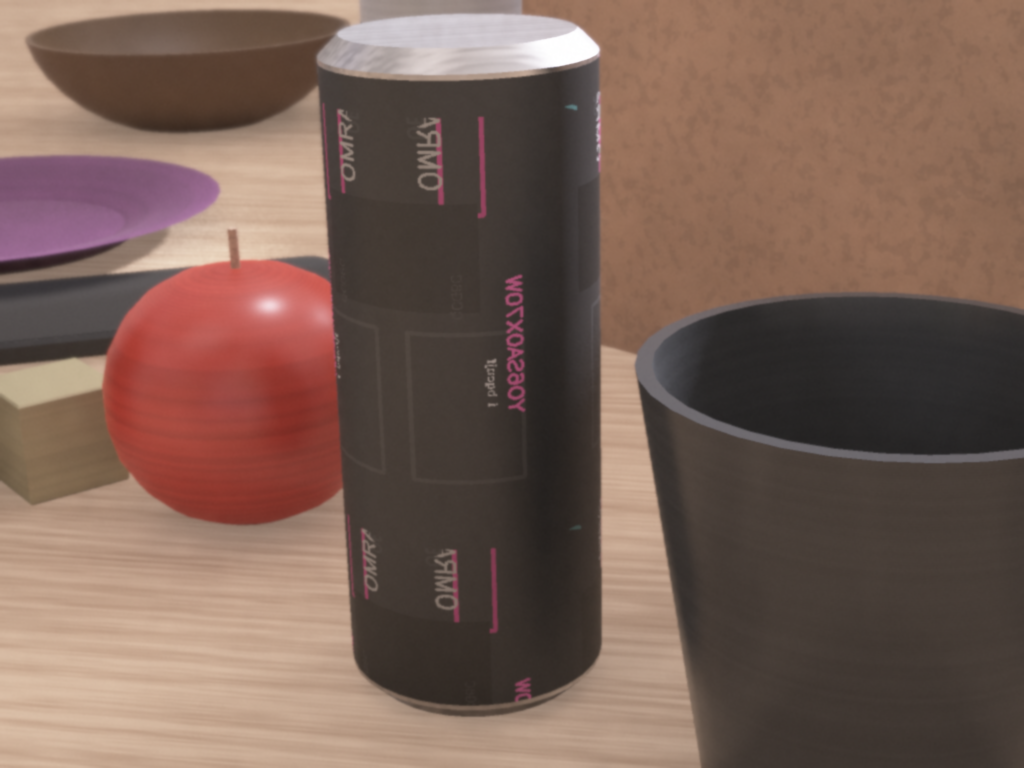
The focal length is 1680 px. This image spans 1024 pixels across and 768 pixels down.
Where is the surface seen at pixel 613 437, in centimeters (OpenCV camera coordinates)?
(2.9, 1.5, 48.0)

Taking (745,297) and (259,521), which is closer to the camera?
(259,521)

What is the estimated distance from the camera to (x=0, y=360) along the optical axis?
1.801ft

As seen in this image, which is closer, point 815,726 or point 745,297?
point 815,726

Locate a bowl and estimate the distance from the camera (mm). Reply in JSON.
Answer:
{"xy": [191, 77], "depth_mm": 861}

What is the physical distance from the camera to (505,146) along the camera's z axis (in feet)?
0.972

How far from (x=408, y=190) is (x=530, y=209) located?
2.2 cm

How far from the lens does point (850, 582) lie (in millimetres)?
259

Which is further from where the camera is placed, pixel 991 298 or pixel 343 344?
pixel 991 298

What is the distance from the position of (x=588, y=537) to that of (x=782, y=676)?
0.071 meters

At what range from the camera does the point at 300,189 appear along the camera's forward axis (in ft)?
2.567

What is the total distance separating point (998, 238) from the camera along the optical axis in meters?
0.446

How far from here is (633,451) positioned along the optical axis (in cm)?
47.0

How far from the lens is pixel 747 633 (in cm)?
27.5

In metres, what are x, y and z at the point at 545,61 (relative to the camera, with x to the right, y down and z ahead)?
(0.006, -0.057, 0.296)

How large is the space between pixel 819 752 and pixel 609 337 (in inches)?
11.37

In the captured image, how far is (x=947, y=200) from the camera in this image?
0.454 metres

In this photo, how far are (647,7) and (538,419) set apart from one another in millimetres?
229
